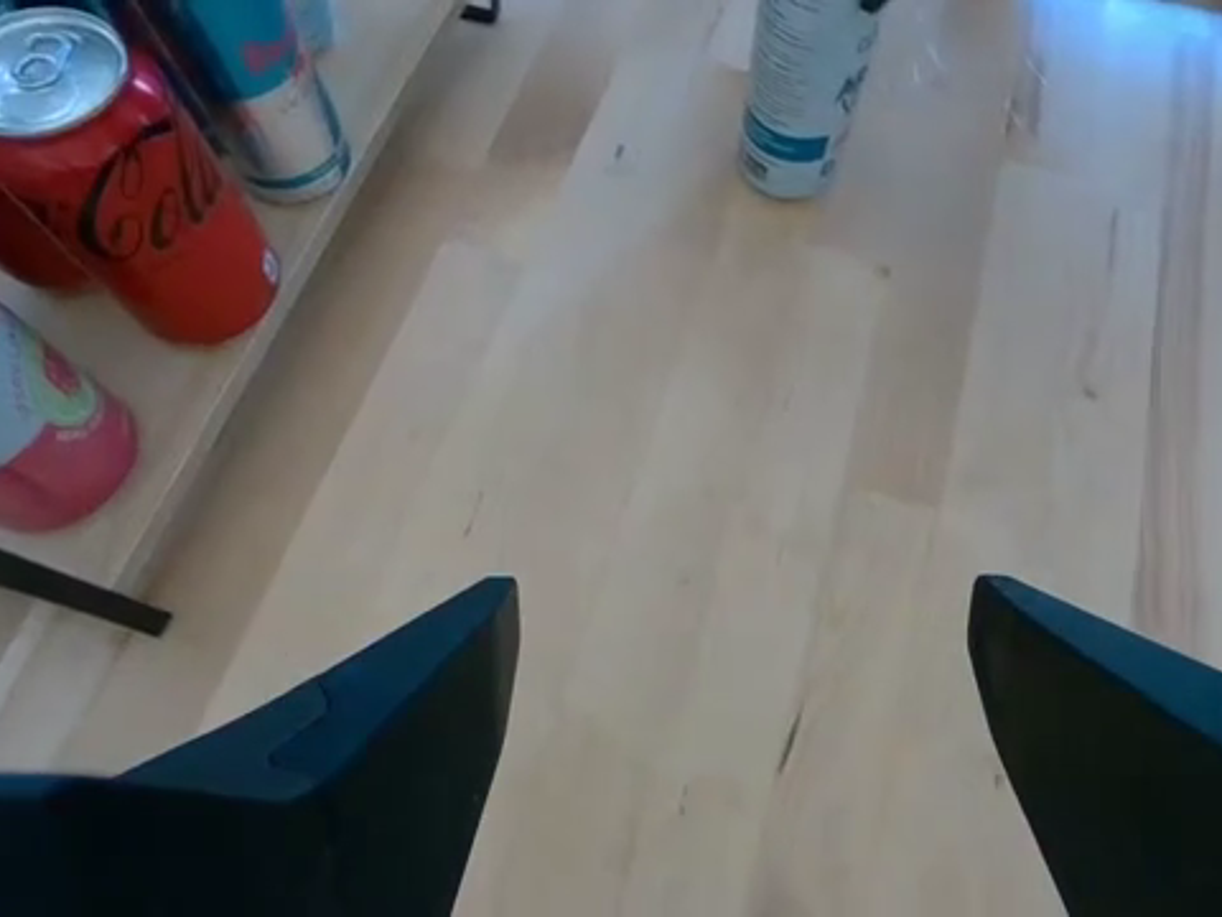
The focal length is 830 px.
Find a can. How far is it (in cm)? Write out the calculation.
Pixel: (805, 103)
Endpoints: (750, 87), (853, 103)
Span in pixels = sqrt((853 - 750)**2 + (103 - 87)**2) = 104 px
True span ~ 5.1 cm
Distance = focal length * true span / span in pixels = 830 * 5.1 / 104 = 40.7 cm
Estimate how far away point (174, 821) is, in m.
0.044
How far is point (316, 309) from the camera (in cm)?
42.2
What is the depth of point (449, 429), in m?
0.399
